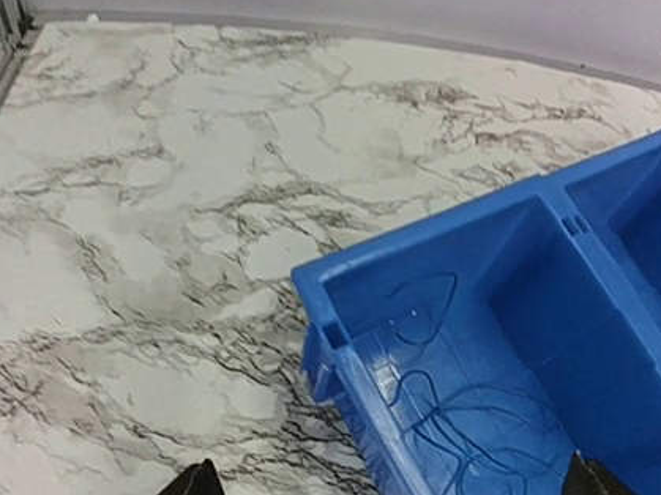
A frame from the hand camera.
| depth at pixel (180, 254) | 361 millimetres |
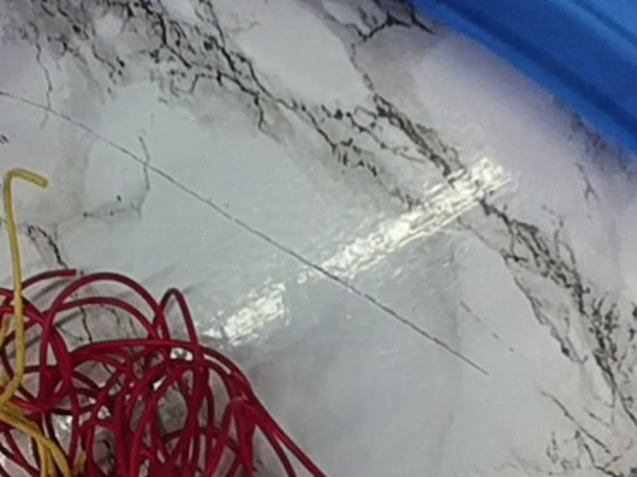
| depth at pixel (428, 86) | 169 millimetres |
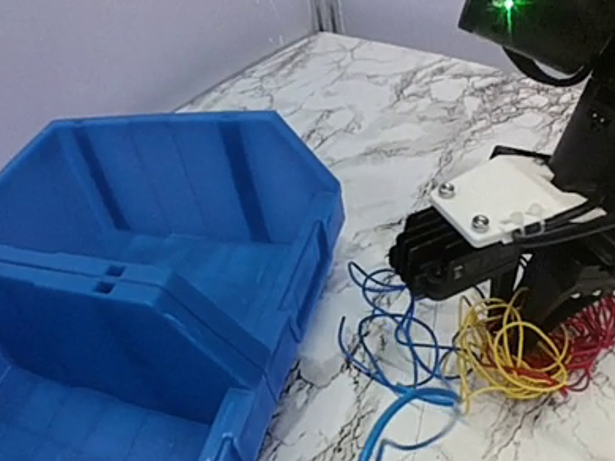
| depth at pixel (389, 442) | 272 millimetres |
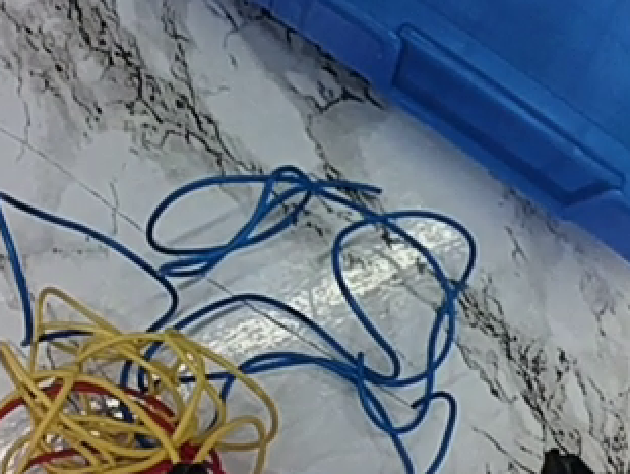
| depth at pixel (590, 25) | 246 millimetres |
